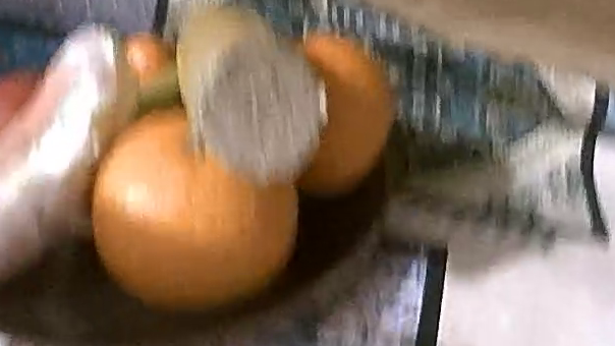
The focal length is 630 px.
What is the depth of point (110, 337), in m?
0.193
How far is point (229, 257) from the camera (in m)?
0.183
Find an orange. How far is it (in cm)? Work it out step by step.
Position in the image: (184, 232)
Endpoints: (101, 165), (271, 280)
Apparent span = sqrt((271 - 101)**2 + (280 - 165)**2) = 205 px
Physical span ~ 6.4 cm
Depth = focal length * physical span / apparent span = 630 * 6.4 / 205 = 19.7 cm
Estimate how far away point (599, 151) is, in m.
0.286
